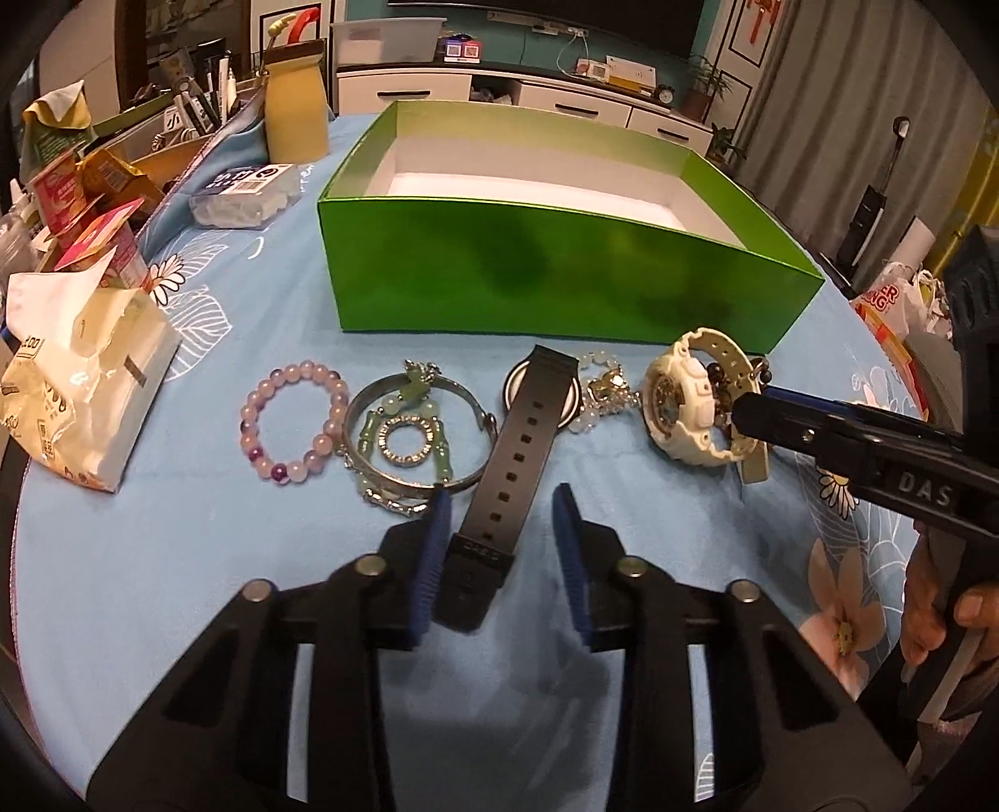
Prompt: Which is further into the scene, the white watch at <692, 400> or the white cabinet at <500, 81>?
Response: white cabinet

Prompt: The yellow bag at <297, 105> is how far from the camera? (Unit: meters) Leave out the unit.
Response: 0.253

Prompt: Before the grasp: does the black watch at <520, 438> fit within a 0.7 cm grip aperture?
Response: no

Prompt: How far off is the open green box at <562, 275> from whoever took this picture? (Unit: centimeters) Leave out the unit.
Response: 16.3

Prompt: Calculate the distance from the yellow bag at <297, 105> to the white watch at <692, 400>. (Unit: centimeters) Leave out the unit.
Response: 40.9

